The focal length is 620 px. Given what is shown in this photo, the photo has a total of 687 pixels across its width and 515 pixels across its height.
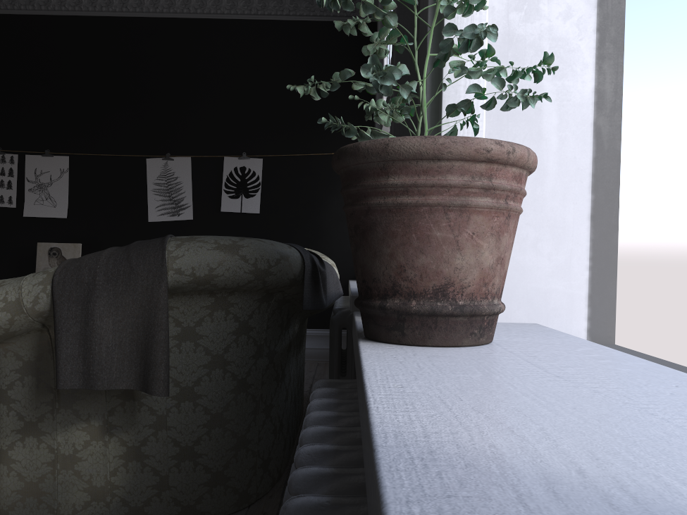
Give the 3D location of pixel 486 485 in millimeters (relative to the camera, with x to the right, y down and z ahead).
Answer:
(92, 147, 400)

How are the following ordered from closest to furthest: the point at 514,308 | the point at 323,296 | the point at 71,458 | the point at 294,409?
the point at 514,308 → the point at 71,458 → the point at 323,296 → the point at 294,409

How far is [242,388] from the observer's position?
256 centimetres

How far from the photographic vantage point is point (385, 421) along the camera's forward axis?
555 mm

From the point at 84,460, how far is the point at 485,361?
6.60 feet

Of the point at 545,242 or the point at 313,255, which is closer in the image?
the point at 545,242

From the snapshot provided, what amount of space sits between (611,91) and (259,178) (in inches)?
205

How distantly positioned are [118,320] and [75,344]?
16 cm

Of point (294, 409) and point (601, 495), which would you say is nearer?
point (601, 495)

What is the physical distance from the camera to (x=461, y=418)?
1.88 ft

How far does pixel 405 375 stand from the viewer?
0.78 metres

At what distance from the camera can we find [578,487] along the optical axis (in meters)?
0.40

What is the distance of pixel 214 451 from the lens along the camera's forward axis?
2476 mm

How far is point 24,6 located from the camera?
6.49 meters

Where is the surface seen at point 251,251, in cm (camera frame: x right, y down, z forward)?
(-34, -2, 233)

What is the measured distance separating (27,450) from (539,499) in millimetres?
2506

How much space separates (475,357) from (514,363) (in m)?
0.07

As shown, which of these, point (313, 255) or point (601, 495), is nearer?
point (601, 495)

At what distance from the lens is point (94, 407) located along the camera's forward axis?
2.39m

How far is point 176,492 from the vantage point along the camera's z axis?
2.43 metres

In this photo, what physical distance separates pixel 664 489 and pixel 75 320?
2.10 meters

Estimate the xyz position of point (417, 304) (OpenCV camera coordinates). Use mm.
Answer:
(123, 78, 1036)

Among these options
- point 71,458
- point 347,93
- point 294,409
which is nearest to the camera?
point 71,458
